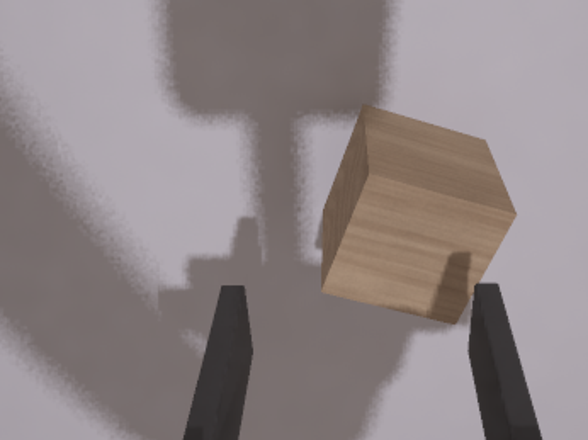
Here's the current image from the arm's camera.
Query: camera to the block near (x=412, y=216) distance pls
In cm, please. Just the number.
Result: 15.3
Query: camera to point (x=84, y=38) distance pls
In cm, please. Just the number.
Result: 17.1
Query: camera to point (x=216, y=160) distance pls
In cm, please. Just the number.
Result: 19.0
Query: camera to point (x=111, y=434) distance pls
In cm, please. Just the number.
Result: 26.3
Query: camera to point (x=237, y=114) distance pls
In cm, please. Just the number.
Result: 18.1
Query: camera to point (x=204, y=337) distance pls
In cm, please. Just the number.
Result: 23.1
